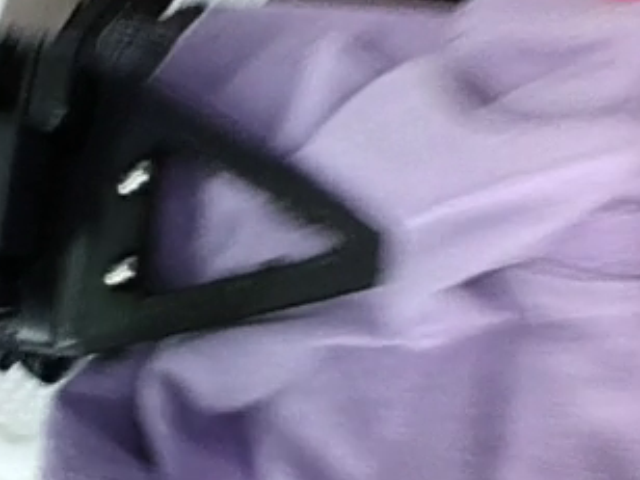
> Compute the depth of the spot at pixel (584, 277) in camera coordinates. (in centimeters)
It's 17.7 cm away.
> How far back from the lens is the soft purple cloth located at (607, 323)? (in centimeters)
Maybe 17.6 cm.
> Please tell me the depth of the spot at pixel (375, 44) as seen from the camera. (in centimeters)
17.9 cm, roughly.
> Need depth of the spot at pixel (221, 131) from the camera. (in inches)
Maybe 6.3 in.
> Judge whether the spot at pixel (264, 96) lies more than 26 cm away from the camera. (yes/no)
no
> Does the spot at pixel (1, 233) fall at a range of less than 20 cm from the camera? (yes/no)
yes
